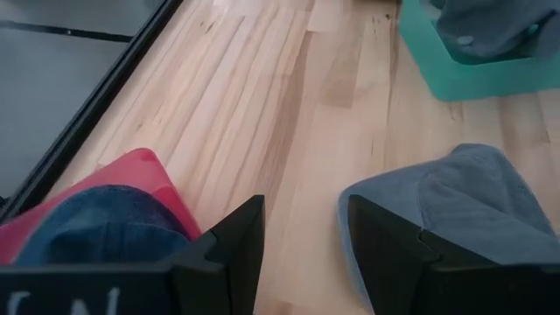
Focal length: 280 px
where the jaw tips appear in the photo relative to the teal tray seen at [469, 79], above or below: Below.
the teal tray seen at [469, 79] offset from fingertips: Right by 0.21 m, up by 0.03 m, forward by 0.25 m.
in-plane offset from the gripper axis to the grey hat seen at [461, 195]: Right by 0.16 m, down by 0.06 m.
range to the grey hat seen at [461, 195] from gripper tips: 0.22 m.
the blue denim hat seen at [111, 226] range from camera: 0.20 m.
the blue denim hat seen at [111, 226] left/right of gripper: Left.
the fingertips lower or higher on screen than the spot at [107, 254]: Higher.
